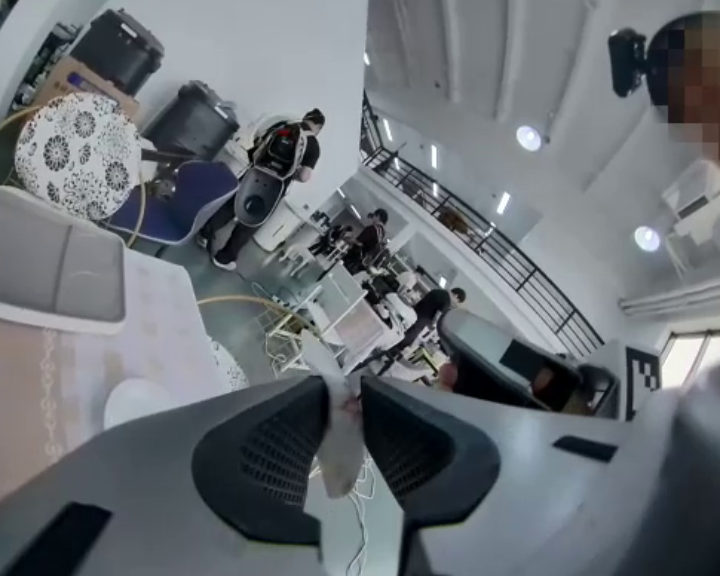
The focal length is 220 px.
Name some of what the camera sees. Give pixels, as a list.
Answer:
- grey square tray [24, 259]

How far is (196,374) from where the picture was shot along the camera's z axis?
0.315 metres

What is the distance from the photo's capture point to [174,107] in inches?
39.29

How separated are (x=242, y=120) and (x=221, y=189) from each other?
1.886 m

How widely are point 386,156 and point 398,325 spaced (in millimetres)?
6017

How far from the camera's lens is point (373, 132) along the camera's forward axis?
5417 millimetres

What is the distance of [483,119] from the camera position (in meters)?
4.878

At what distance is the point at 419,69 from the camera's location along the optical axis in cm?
464.9

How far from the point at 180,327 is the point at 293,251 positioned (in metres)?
3.165

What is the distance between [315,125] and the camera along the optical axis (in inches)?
60.86

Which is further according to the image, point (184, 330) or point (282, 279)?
point (282, 279)

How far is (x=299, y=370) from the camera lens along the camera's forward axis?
64.75 inches

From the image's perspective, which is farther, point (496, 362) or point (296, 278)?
point (296, 278)

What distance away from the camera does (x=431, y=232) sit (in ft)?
16.423

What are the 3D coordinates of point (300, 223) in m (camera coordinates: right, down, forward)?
(-0.852, -0.936, 3.076)

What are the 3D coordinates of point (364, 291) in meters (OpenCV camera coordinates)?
(0.029, 0.024, 1.442)

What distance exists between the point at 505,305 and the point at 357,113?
14.949 ft

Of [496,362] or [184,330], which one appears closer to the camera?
[496,362]
